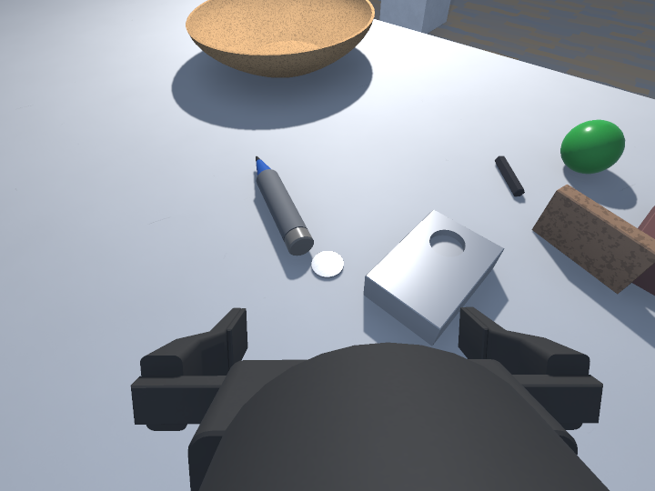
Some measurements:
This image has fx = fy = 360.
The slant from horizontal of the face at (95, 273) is 0 deg.
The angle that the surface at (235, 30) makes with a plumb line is 54 deg.
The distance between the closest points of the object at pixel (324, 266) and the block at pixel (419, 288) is 2.1 cm.
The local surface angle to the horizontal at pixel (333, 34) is 32 deg.
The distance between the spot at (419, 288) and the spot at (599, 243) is 11.3 cm.
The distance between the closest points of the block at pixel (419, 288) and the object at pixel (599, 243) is 4.7 cm.
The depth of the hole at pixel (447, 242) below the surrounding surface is 0.5 cm.
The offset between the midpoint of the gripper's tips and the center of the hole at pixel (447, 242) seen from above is 9.2 cm.
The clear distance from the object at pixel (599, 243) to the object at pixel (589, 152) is 5.9 cm.
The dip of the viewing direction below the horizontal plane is 51 deg.
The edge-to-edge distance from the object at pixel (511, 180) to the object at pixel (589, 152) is 3.9 cm.
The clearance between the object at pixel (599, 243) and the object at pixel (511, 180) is 2.8 cm.
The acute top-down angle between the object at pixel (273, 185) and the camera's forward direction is 21 deg.
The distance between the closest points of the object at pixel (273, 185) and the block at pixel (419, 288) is 4.6 cm.
